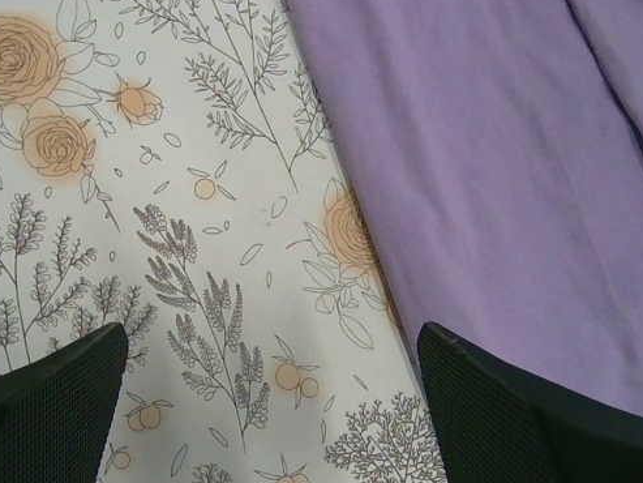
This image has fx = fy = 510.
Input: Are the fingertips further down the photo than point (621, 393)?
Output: no
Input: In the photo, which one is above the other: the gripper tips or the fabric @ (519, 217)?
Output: the fabric @ (519, 217)
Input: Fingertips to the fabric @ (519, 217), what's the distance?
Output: roughly 15.5 centimetres
